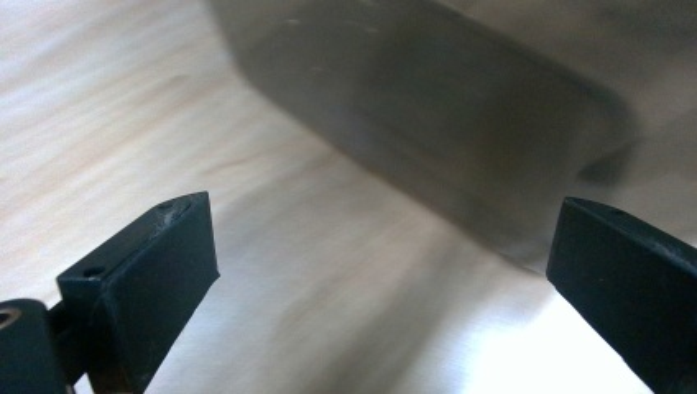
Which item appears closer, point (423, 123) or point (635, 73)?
point (423, 123)

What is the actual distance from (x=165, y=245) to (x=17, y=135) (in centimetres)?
15.6

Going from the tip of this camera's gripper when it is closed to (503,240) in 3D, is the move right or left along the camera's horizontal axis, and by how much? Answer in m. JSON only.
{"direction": "right", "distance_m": 0.057}

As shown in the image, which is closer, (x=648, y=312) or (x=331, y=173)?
(x=648, y=312)

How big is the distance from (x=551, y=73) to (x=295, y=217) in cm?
16.5

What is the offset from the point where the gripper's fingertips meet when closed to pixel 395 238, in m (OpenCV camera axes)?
(0.010, 0.010, 0.037)

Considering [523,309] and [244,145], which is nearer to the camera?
[523,309]

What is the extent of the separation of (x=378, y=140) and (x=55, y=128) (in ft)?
0.505

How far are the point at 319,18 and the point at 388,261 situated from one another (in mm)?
152

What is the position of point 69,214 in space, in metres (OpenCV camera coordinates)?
(-0.117, 0.007, 0.149)

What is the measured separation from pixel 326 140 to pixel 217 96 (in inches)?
2.43

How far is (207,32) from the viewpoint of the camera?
0.663ft

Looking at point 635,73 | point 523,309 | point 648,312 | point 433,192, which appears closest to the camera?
point 648,312

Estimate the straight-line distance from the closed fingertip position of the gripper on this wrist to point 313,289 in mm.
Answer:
45

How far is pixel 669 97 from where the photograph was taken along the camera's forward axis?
19.5cm

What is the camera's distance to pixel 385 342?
5.18 inches

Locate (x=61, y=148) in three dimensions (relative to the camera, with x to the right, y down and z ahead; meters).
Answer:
(-0.132, -0.023, 0.163)

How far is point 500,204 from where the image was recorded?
0.160m

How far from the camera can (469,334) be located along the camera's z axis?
0.134 metres

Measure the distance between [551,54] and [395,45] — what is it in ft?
0.300

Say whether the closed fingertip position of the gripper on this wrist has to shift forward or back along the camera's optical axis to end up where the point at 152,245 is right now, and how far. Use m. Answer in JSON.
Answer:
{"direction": "back", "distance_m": 0.046}

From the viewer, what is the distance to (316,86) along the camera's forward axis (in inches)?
7.37

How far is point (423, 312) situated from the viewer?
13.7cm

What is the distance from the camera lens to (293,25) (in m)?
0.208

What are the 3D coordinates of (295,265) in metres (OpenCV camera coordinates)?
(-0.021, 0.027, 0.143)

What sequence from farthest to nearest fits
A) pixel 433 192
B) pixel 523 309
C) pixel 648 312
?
pixel 433 192, pixel 523 309, pixel 648 312

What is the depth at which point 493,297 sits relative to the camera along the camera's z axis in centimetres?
14.1
